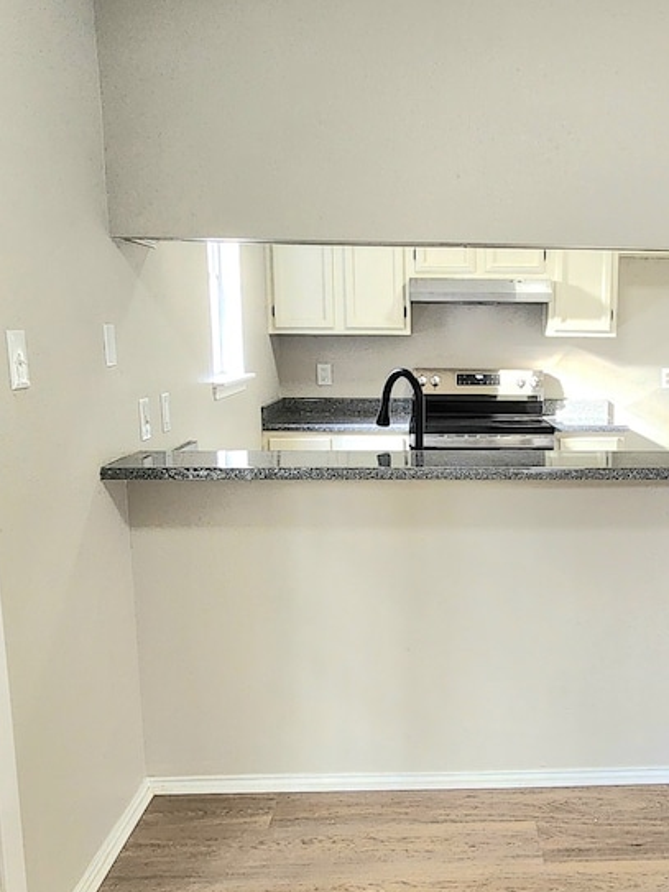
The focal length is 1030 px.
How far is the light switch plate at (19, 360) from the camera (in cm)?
218.8
